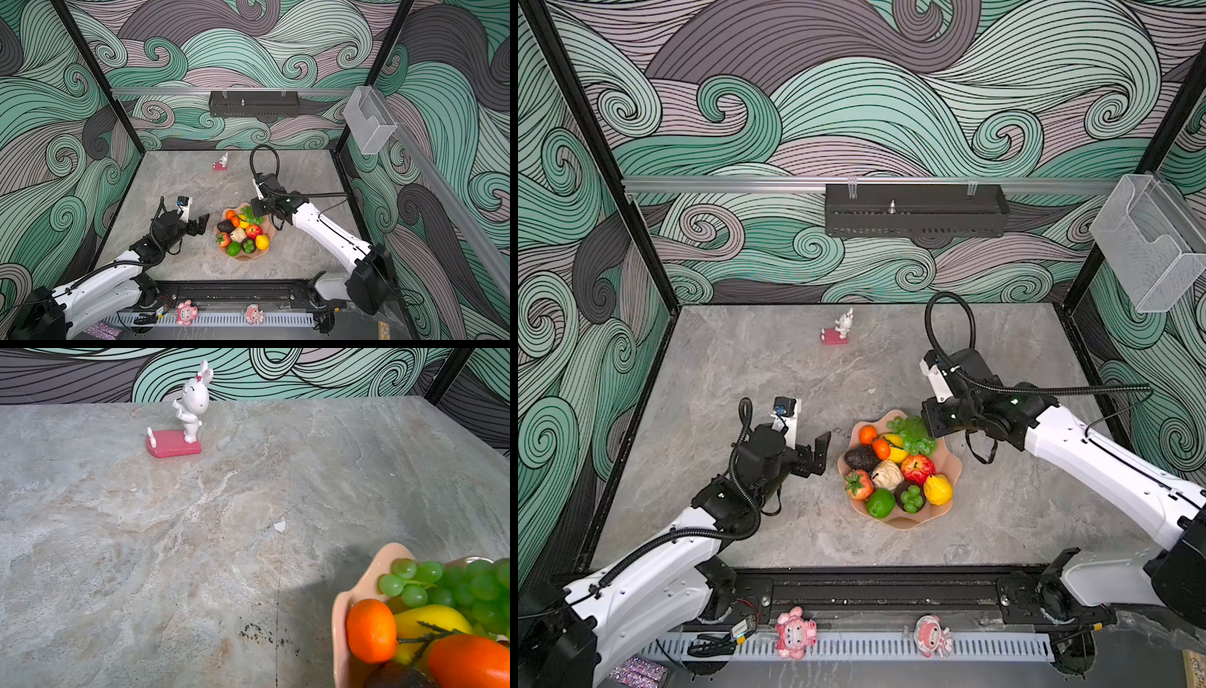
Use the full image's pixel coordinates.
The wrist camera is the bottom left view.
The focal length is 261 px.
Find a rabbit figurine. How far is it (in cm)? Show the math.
Position in the image: (190, 406)
Edges: (181, 396), (208, 405)
Size in pixels = sqrt((208 - 181)^2 + (405 - 396)^2) = 28 px
Real size: about 3.7 cm
Depth = focal length * real size / size in pixels = 261 * 3.7 / 28 = 34.5 cm
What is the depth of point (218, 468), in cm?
38.1
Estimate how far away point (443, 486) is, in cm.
43.9
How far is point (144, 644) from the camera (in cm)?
22.7
